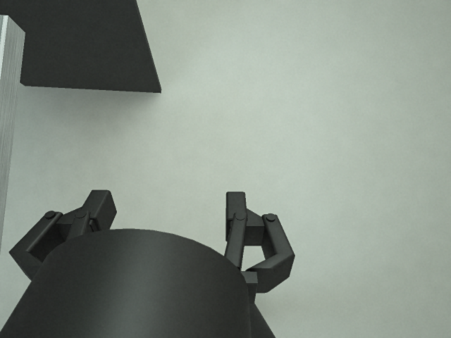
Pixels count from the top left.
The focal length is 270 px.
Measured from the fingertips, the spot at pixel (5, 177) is 7.2 inches away.
